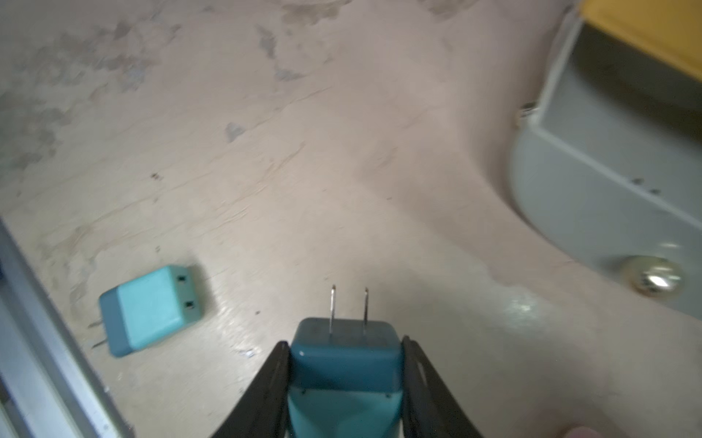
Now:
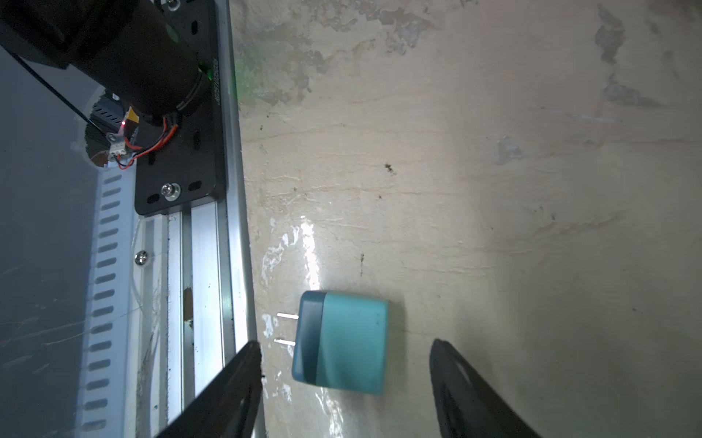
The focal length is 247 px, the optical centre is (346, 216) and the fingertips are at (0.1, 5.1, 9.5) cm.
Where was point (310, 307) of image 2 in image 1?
[107, 301]
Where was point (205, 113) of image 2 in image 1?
out of view
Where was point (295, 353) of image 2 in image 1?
[109, 340]
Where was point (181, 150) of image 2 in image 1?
out of view
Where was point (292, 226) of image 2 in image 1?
[87, 259]
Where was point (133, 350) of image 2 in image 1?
out of view
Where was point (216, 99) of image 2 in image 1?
out of view
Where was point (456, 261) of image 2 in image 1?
[225, 215]
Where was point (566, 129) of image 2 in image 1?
[262, 105]
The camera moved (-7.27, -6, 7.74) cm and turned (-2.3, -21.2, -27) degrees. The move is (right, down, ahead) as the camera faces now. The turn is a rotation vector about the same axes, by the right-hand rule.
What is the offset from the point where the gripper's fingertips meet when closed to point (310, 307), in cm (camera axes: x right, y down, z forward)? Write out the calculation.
Match in image 1: (107, 301)
Lens distortion: small
Corrected for the turn = (107, 301) rotated by (2.3, 21.2, 27) degrees = (234, 200)
Parallax in y = 200 - 307 = -107 px
Pixels from centre = 200 - 216 = -16 px
Depth = (focal length * move down - pixels from centre * move ahead) / parallax = (247 * (-6) - (-16) * 7.74) / (-107) = (-1482 - (-123.84)) / (-107) = -1358.16 / (-107) = 12.7 cm
Right of the camera: about -1.9 cm
Down from the camera: about 4.4 cm
From the fingertips = (right, down, depth) - fingertips = (-1.9, 4.4, 12.7) - (0.1, 5.1, 9.5) = (-2.0, -0.7, 3.2) cm
Would the fingertips close on that exact spot? no
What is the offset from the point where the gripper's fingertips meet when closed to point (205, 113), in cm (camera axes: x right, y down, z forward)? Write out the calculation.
Match in image 1: out of view, so can't triangulate
Depth: about 19.5 cm
Right of the camera: about -11.2 cm
Down from the camera: about -7.6 cm
From the fingertips = (right, down, depth) - fingertips = (-11.2, -7.6, 19.5) - (0.1, 5.1, 9.5) = (-11.3, -12.7, 10.0) cm
Would the fingertips close on that exact spot? no
